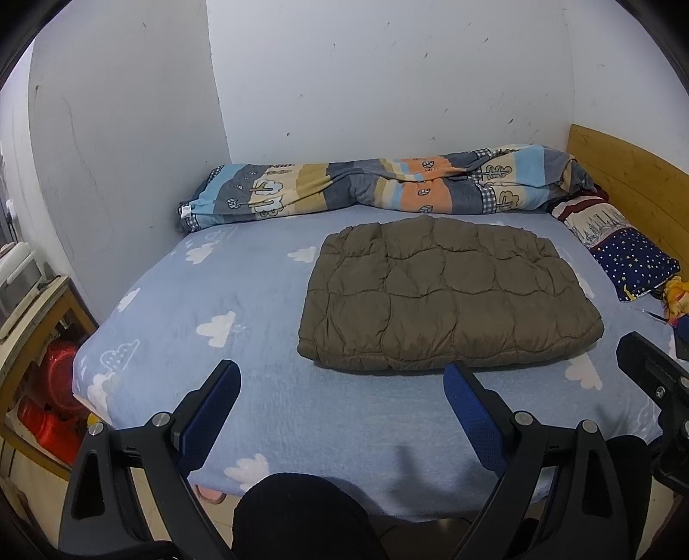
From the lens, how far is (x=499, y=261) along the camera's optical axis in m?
0.42

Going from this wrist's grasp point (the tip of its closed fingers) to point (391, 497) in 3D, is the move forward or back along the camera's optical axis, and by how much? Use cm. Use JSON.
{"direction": "forward", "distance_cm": 11.4}

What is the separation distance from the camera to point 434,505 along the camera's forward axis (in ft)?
0.74

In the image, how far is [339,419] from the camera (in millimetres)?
339

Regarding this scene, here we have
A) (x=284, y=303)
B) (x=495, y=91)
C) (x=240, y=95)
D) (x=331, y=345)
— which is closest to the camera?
(x=331, y=345)

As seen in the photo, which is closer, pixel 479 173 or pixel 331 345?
pixel 331 345

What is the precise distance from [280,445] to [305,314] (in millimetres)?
201

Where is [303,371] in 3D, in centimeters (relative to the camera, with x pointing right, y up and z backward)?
(-6.2, -13.4, -40.9)

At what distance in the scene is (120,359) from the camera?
429mm

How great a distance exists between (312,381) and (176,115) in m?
1.19

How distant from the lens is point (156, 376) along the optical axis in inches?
15.77

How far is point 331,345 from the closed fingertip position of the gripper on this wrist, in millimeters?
238

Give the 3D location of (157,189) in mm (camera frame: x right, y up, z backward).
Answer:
(-715, 381, -789)

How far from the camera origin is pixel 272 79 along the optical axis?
39.48 inches

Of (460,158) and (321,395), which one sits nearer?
(321,395)

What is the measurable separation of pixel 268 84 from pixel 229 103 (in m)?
0.24

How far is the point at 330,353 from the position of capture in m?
0.37

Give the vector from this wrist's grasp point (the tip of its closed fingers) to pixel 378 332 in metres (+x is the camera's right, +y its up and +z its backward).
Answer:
(0.049, -0.027, -0.229)

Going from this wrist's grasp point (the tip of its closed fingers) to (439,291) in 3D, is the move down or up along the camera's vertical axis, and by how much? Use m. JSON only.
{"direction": "up", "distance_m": 0.030}

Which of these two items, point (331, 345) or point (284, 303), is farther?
point (284, 303)

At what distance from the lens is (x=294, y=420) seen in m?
0.34

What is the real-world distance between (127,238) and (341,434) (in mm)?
891

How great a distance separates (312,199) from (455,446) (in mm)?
843

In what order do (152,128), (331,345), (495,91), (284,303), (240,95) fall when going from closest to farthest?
(331,345), (284,303), (152,128), (495,91), (240,95)

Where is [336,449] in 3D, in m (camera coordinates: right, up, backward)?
(-0.007, -0.213, -0.304)

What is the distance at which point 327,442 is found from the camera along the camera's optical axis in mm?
312

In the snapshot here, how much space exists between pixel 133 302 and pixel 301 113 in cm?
113.5
